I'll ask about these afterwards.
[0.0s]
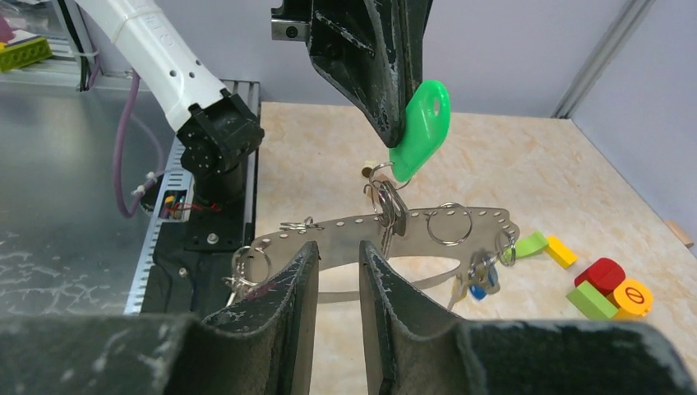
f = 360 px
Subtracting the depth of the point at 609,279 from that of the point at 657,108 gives 19.3 centimeters.
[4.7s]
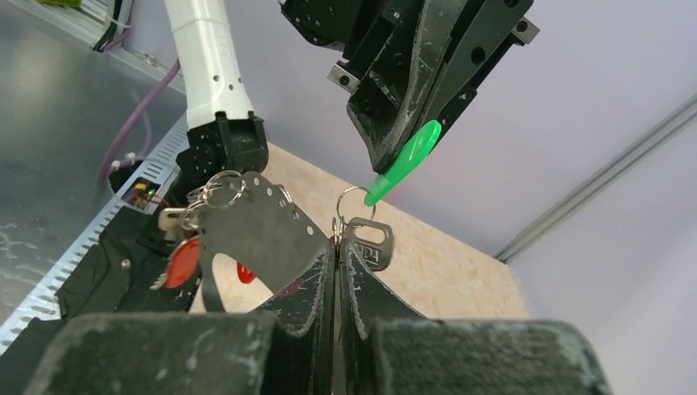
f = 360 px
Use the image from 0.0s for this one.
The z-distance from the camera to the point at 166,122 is 59.5 centimeters.
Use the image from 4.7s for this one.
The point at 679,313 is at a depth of 61.3 centimeters.
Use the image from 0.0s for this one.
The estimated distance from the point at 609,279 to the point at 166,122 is 71.1 centimeters.
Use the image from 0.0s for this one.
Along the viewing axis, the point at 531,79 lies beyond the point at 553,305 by 32.5 centimeters.
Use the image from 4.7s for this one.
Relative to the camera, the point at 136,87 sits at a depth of 59.1 centimeters.
